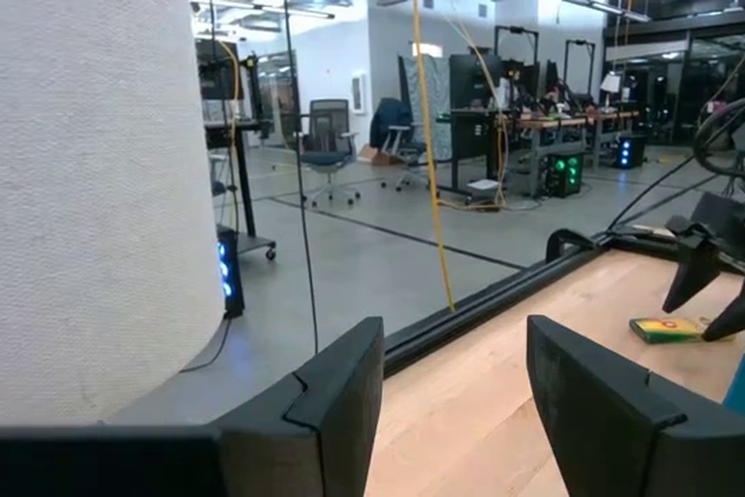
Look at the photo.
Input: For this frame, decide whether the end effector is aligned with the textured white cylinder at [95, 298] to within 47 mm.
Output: no
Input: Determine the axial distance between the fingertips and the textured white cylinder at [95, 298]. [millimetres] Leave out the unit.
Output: 22
